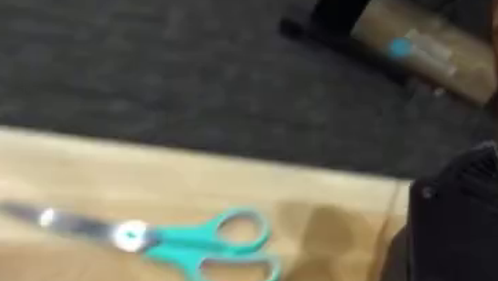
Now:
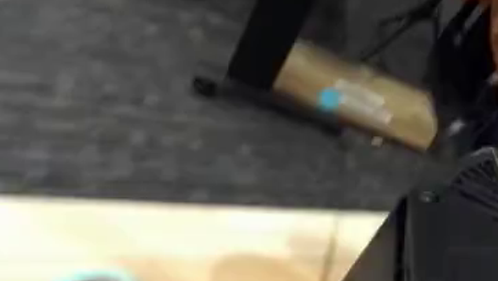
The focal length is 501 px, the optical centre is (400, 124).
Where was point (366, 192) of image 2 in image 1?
[423, 141]
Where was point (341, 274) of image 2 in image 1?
[397, 227]
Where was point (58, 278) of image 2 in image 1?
[222, 210]
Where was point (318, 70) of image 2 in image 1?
[393, 19]
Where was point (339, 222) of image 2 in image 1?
[398, 188]
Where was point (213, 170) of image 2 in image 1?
[293, 104]
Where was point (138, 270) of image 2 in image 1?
[267, 210]
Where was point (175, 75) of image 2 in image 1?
[265, 13]
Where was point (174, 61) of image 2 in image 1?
[264, 0]
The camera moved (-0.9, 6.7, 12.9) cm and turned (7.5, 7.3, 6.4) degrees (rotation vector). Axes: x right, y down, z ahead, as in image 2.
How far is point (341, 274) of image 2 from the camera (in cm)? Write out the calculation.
In image 1: (397, 227)
Lens distortion: small
With the camera's turn undone = (397, 227) rotated by (-7.5, -7.3, -6.4) degrees = (347, 302)
Parallax in y = 302 - 274 = 28 px
Pixels from centre = 302 - 124 = 178 px
Depth = (focal length * move down - pixels from centre * move ahead) / parallax = (501 * 6.7 - 178 * 12.9) / 28 = (3356.7 - 2296.2) / 28 = 1060.5 / 28 = 37.9 cm
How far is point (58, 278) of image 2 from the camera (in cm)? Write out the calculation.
In image 1: (222, 210)
Lens distortion: small
With the camera's turn undone = (222, 210) rotated by (-7.5, -7.3, -6.4) degrees = (154, 312)
Parallax in x = 154 - 58 = 96 px
Pixels from centre = 154 - 400 = -246 px
Depth = (focal length * move right - pixels from centre * move ahead) / parallax = (501 * (-0.9) - (-246) * 12.9) / 96 = (-450.9 - (-3173.4)) / 96 = 2722.5 / 96 = 28.4 cm
